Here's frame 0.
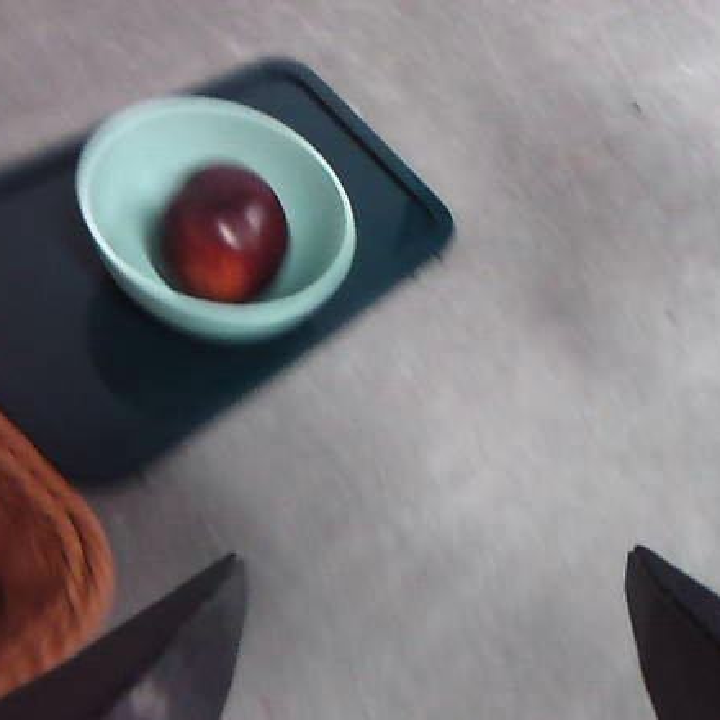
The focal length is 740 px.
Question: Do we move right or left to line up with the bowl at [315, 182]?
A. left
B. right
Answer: A

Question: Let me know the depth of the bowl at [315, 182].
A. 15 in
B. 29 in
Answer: A

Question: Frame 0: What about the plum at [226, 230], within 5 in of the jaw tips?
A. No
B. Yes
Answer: A

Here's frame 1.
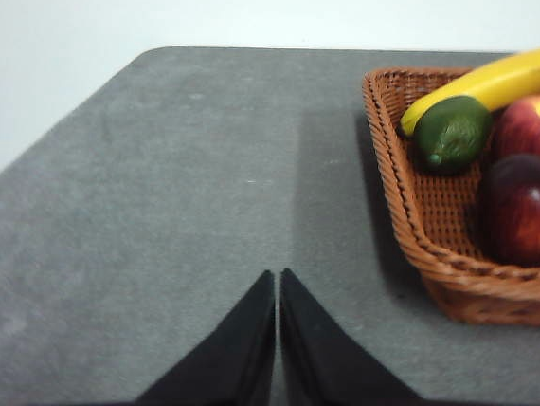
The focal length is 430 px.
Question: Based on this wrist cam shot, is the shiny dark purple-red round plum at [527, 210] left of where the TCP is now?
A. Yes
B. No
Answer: B

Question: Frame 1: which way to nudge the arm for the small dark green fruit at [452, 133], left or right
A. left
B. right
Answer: B

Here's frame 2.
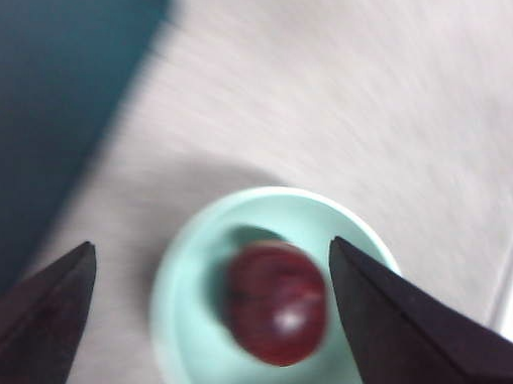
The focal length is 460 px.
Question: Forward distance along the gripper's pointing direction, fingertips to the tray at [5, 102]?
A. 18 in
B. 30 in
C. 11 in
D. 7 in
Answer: D

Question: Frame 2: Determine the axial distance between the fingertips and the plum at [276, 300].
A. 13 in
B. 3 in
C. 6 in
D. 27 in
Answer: B

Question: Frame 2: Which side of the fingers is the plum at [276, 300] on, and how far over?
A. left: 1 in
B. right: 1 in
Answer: B

